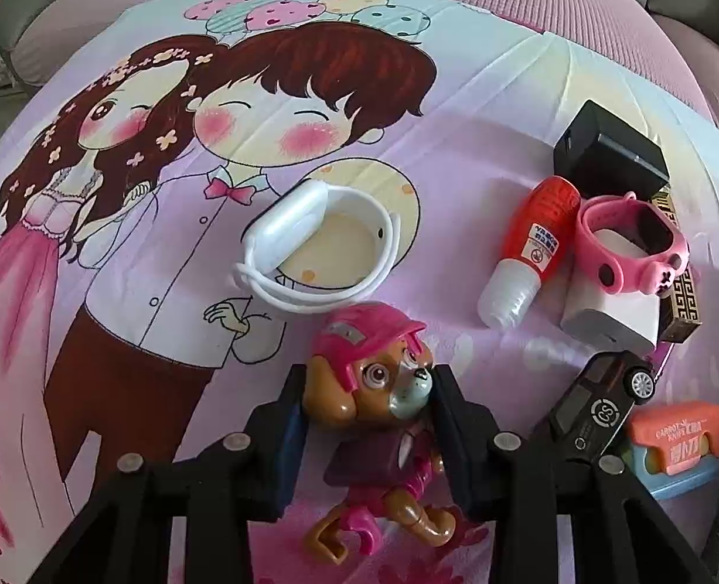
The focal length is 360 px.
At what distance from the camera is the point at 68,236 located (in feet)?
0.489

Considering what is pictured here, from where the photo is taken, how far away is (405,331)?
102 mm

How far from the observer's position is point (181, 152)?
0.544 feet

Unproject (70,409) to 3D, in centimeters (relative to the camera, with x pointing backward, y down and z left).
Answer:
(-11.9, 5.4, 13.3)

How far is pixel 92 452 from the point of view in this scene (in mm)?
113

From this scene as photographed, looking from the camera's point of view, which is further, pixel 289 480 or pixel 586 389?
pixel 586 389

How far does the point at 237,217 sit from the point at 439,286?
0.303 ft

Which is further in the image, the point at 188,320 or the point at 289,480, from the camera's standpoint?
the point at 188,320

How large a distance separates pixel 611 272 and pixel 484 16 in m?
0.255

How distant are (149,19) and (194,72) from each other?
7.00 inches

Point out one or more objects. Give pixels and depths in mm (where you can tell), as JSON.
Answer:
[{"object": "pink helmet", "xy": [380, 325], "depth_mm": 103}, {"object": "white band", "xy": [309, 238]}]

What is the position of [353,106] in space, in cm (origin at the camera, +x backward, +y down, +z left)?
(-17.2, -9.8, 0.3)

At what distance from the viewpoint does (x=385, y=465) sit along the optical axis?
9.1 cm

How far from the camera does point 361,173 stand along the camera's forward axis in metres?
0.158

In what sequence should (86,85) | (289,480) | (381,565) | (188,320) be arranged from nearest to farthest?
(289,480)
(381,565)
(188,320)
(86,85)

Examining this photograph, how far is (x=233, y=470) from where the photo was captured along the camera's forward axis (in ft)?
0.221

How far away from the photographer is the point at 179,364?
0.421 ft

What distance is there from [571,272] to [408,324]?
8.9cm
